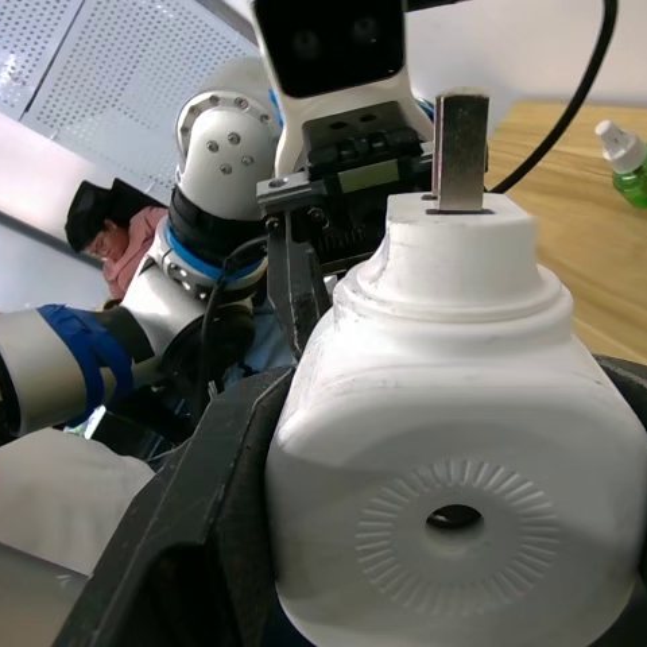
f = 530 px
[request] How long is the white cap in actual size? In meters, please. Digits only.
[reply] 0.046
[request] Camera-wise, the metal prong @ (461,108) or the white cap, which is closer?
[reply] metal prong
